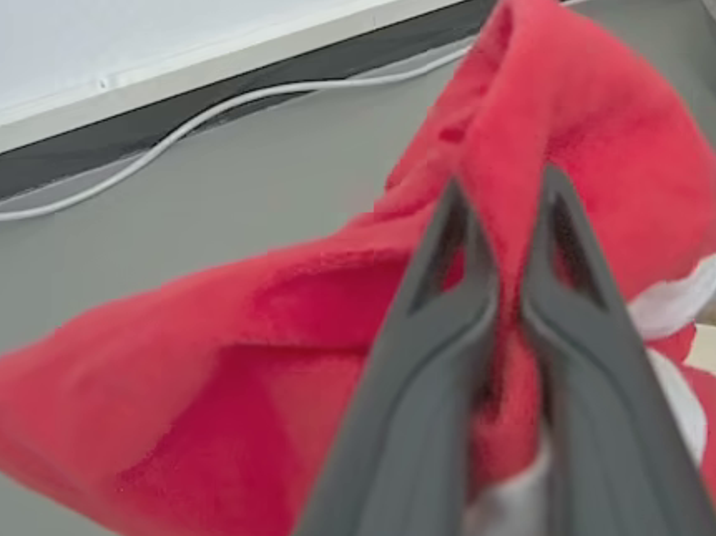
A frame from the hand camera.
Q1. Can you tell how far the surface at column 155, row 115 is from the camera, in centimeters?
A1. About 57 cm

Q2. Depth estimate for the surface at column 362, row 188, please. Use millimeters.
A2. About 557 mm

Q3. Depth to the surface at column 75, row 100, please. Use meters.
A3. About 0.53 m

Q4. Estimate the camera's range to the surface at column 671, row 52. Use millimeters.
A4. About 608 mm

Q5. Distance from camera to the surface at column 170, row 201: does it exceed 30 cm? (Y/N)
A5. Y

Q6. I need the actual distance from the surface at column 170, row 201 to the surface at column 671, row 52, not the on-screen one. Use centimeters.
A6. About 40 cm

